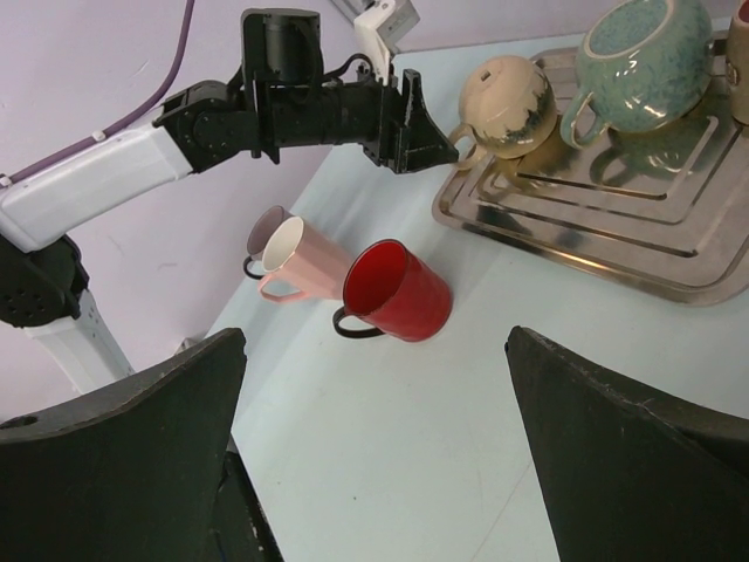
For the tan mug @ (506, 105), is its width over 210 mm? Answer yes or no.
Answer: No.
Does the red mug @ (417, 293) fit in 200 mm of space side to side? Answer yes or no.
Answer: Yes.
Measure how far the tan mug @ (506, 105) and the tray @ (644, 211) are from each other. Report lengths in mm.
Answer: 184 mm.
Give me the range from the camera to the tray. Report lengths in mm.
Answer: 391 mm.
